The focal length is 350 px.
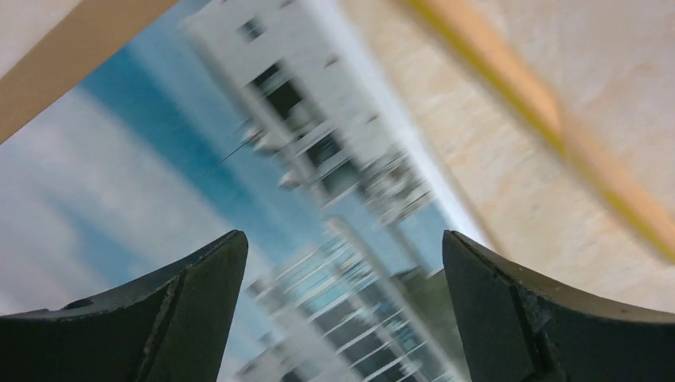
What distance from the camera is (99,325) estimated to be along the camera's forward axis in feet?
0.20

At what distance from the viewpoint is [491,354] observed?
9.9 cm

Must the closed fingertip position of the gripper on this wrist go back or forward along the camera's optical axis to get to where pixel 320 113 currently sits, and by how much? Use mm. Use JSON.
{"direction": "forward", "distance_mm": 61}

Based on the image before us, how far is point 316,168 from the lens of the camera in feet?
0.72

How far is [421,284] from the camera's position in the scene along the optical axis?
0.816 ft

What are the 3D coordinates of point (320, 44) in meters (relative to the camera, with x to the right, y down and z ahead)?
(-0.013, -0.086, 0.200)

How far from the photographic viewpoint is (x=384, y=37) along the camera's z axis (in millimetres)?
204

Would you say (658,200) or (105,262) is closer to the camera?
(105,262)

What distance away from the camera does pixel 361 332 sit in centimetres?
25.6

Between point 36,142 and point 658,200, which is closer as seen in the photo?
point 36,142

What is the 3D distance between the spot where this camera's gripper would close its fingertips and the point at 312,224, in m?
0.08

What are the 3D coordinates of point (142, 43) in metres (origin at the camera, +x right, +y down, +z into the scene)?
(-0.113, -0.083, 0.192)

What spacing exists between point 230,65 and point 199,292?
14.3cm

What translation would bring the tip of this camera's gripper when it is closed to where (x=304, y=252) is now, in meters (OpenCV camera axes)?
(-0.026, 0.023, 0.085)

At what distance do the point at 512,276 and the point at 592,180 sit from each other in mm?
201

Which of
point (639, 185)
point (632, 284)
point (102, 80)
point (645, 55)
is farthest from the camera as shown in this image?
point (632, 284)

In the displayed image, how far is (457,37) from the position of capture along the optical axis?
0.21m

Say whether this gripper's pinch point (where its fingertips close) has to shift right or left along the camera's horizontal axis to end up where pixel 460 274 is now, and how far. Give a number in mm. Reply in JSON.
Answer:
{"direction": "right", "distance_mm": 43}

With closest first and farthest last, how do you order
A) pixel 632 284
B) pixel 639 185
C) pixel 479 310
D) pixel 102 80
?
pixel 479 310 < pixel 102 80 < pixel 639 185 < pixel 632 284

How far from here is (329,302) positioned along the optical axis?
0.25 metres

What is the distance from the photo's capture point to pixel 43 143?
20.3 centimetres

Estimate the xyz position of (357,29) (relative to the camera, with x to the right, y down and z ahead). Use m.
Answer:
(0.009, -0.095, 0.200)

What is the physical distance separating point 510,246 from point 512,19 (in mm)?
152

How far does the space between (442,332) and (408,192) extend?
0.12m

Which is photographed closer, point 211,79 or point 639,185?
point 211,79

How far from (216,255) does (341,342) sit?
0.17m

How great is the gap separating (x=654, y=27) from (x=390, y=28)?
0.17 meters
